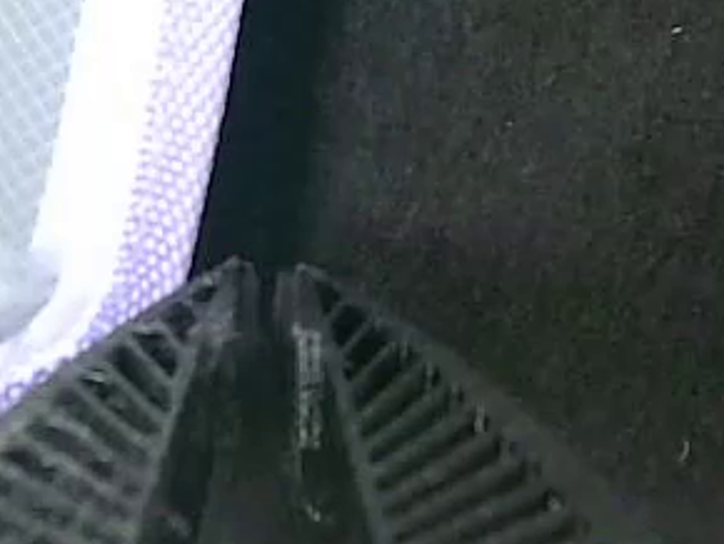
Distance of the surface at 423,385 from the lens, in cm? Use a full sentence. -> The surface at 423,385 is at a depth of 11.5 centimeters.
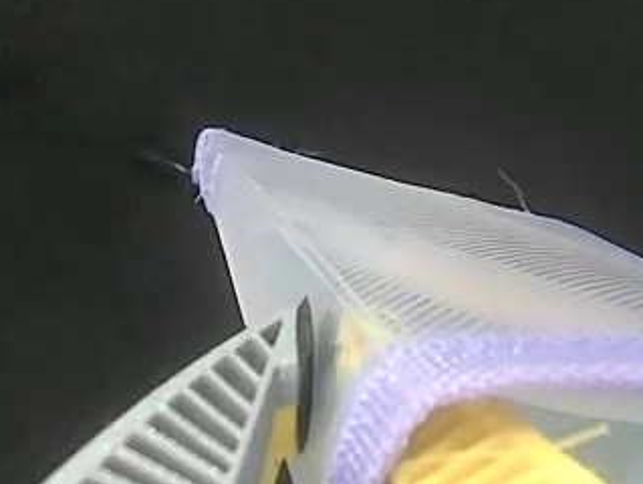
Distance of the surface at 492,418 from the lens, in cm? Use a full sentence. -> The surface at 492,418 is at a depth of 10.6 centimeters.
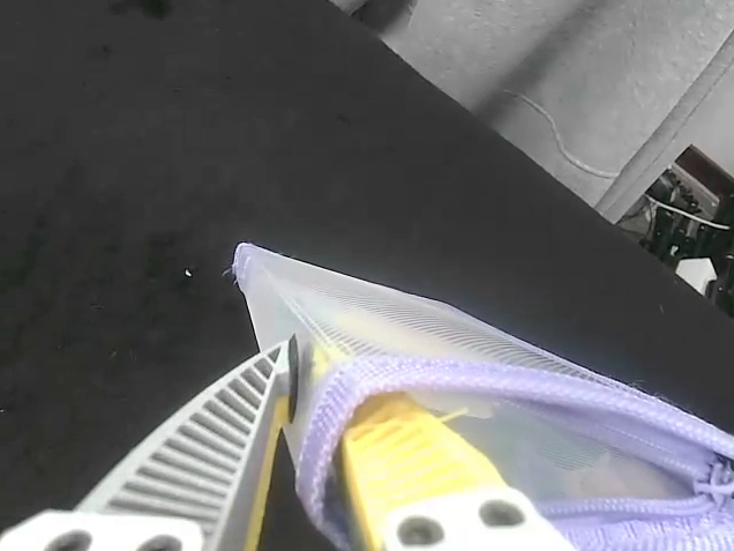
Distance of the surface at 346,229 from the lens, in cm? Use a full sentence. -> The surface at 346,229 is at a depth of 35.0 centimeters.
